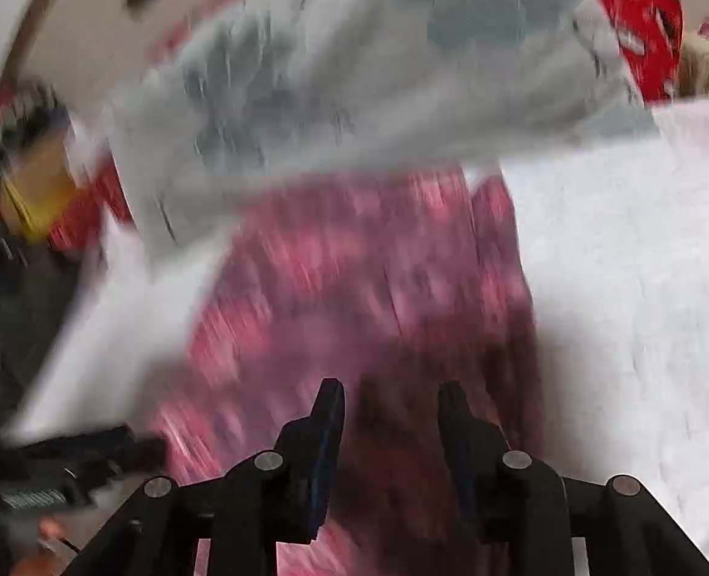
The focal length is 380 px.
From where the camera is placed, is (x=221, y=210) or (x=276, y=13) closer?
(x=276, y=13)

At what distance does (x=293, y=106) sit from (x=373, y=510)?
1.026 ft

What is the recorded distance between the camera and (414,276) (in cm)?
21.0

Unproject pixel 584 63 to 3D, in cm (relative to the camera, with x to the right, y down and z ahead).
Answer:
(17.6, -17.7, 21.4)

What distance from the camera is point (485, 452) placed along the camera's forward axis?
8.2 cm

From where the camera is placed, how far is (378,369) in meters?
0.188

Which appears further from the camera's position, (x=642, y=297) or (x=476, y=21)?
(x=476, y=21)

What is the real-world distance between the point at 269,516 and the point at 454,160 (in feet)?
0.958

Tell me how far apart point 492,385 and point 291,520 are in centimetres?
11.7

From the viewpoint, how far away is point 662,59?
0.791ft

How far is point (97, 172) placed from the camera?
649 millimetres

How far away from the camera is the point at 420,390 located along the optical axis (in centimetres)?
17.0

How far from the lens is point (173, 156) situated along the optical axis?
0.382 metres

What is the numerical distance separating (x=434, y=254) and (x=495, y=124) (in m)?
0.139

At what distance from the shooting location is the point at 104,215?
0.695 metres

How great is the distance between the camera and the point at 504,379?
0.157m

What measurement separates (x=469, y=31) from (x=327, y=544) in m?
0.336

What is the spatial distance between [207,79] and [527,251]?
346 mm

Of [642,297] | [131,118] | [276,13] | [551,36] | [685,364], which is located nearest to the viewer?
[685,364]

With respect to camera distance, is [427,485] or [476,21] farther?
[476,21]

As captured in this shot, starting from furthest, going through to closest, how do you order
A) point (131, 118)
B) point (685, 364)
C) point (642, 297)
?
1. point (131, 118)
2. point (642, 297)
3. point (685, 364)

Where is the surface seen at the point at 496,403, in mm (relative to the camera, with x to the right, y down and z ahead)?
(62, 51, 152)

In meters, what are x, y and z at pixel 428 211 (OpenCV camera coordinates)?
(0.046, -0.048, 0.229)
